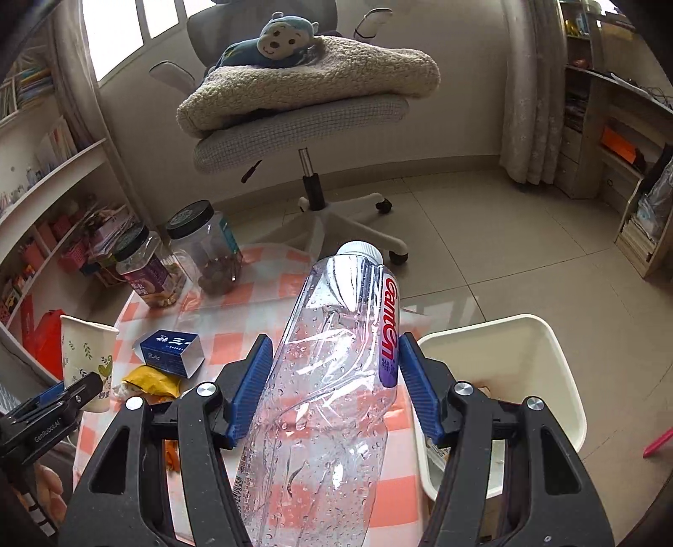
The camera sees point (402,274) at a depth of 77 centimeters.
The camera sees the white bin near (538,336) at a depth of 29 centimeters.
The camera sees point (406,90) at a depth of 43 centimeters.
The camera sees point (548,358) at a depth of 26 centimeters.
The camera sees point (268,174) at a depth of 120 centimeters.
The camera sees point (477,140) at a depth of 109 centimeters.
